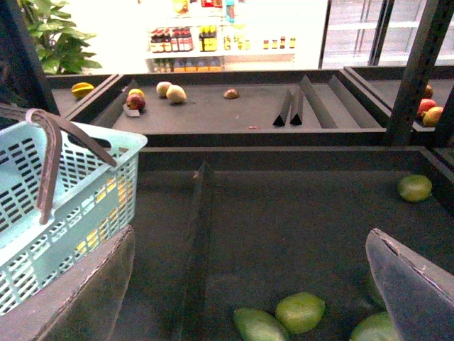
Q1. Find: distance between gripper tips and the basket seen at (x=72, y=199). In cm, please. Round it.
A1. 35 centimetres

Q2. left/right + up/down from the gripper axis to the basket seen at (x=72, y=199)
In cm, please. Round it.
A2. left 21 centimetres and down 15 centimetres

